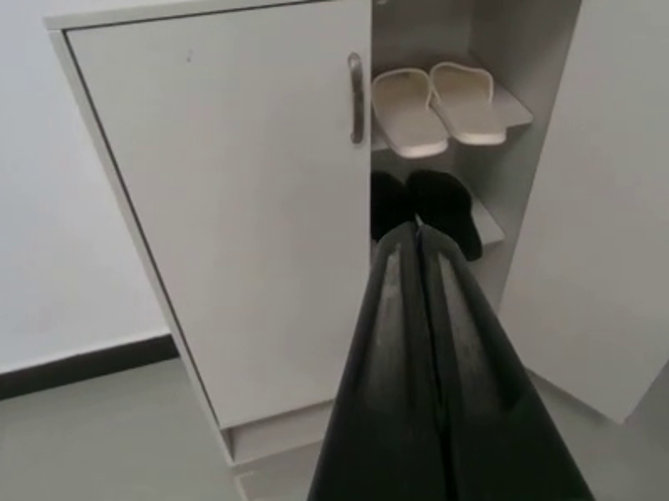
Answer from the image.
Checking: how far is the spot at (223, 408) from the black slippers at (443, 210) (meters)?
Somewhere around 0.417 m.
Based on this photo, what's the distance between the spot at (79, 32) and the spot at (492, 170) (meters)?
That's roughly 0.562 m.
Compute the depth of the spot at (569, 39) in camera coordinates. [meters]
That's 0.550 m.
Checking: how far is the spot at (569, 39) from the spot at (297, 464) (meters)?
Around 0.733 m, point to point.
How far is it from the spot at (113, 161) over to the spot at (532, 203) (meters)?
About 0.472 m, straight-line.
